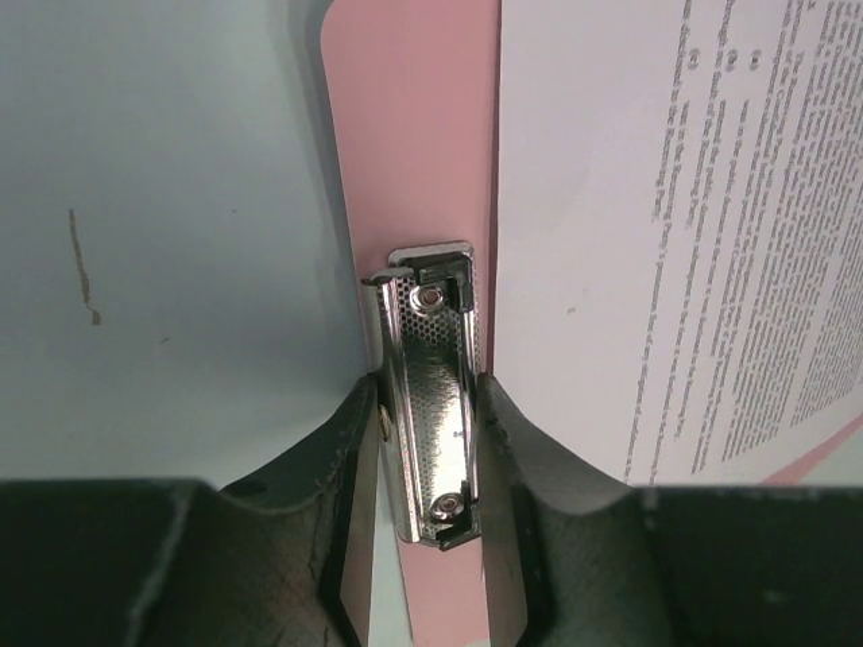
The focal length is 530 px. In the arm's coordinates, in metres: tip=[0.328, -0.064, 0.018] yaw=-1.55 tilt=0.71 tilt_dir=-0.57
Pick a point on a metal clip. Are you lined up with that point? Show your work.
Metal clip: pixel (434, 406)
Going straight down, the gripper lands at: (424, 390)
Gap right in the image ≈ 0.000 m
Gap up in the image ≈ -0.002 m
Image right, in the arm's axes = (cos(yaw), sin(yaw)) = (cos(-1.55), sin(-1.55)) = (0.021, -1.000)
Image up, in the arm's axes = (-sin(yaw), cos(yaw)) = (1.000, 0.021)
Move = gap right × image right + gap up × image up = 0.000 × (0.021, -1.000) + (-0.002) × (1.000, 0.021) = (-0.002, 0.000) m
Target = tip + move = (0.328, -0.064) + (-0.002, 0.000) = (0.326, -0.064) m
Distance to move = √((-0.002)² + 0.000²) = 0.002 m
Lined up (within 0.02 m)? 0.002 < 0.02, so yes
